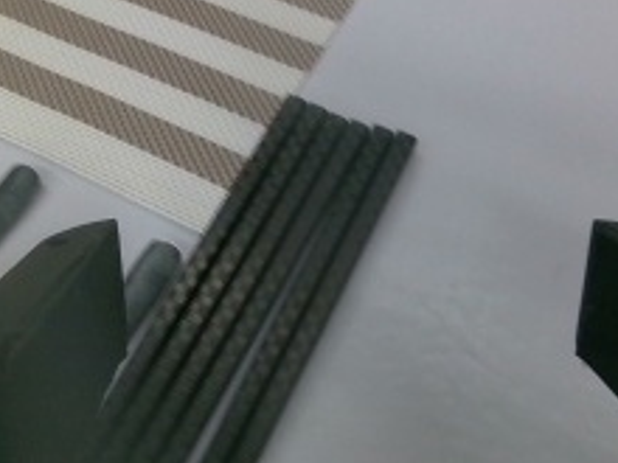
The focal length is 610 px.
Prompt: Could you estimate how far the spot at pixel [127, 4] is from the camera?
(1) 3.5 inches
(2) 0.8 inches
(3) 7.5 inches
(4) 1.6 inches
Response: (3) 7.5 inches

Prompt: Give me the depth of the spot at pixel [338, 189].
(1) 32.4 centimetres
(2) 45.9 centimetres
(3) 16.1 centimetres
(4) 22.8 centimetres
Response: (3) 16.1 centimetres

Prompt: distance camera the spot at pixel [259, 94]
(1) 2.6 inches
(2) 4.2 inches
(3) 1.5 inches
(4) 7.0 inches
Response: (4) 7.0 inches

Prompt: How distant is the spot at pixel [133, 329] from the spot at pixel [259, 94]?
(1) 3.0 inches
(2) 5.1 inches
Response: (1) 3.0 inches

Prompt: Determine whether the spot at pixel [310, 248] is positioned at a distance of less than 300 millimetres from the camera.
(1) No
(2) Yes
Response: (2) Yes

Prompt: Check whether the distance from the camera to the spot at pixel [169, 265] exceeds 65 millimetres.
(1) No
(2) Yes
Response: (2) Yes

